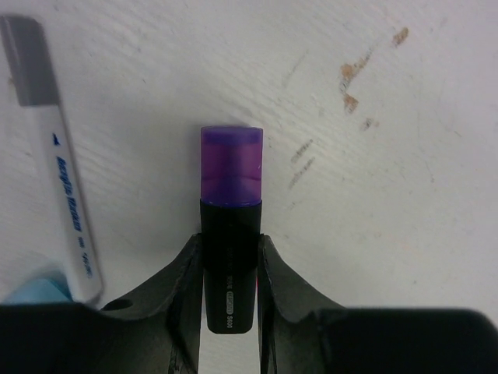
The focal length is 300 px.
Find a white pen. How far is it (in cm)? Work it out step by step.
Location: (25, 44)
Edge pixels: (36, 162), (70, 153)
Size in the image = sqrt((70 - 36)^2 + (162 - 153)^2) = 35 px
Real size: about 1.3 cm
Depth = focal length * real size / size in the image = 300 * 1.3 / 35 = 11.1 cm
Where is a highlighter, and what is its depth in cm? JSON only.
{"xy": [230, 148], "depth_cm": 11.9}
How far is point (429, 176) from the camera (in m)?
0.168
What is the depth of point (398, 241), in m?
0.178
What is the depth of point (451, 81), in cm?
15.3
